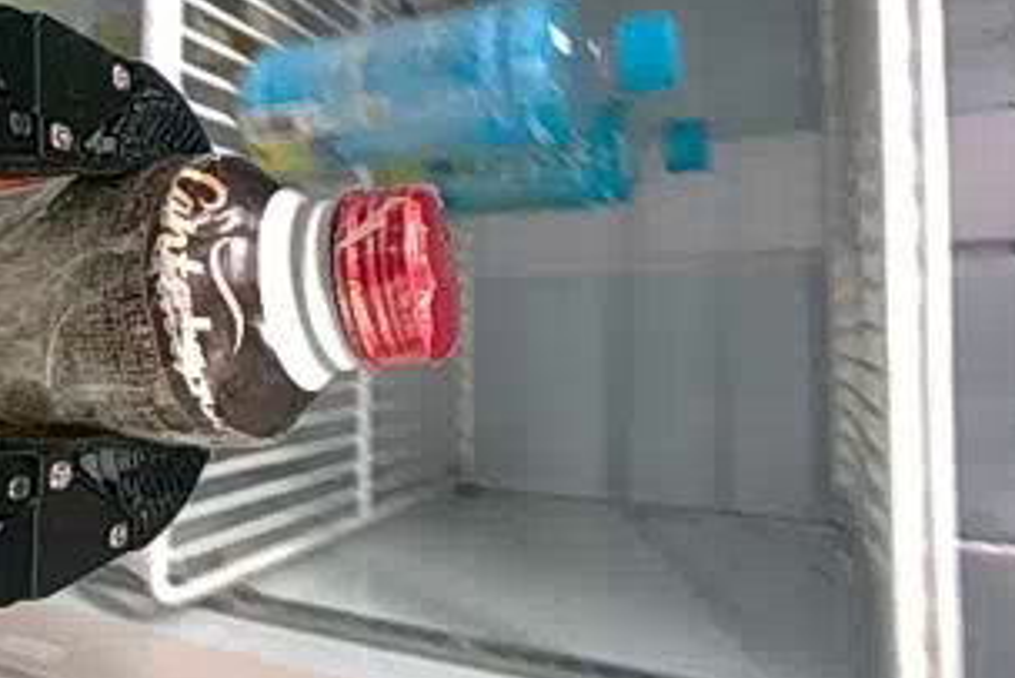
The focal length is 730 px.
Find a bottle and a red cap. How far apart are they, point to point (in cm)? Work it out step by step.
Bottle: pixel (151, 302), depth ≈ 13.4 cm
Red cap: pixel (395, 278), depth ≈ 14.2 cm
Gap across the image ≈ 4.5 cm
Depth gap = 14.2 - 13.4 = 0.8 cm
Straight-line distance = √(gap across the image² + depth gap²) = √(4.5² + 0.8²) = 4.6 cm
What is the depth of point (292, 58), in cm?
34.8
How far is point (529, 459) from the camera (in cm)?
59.9
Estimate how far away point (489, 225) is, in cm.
61.7
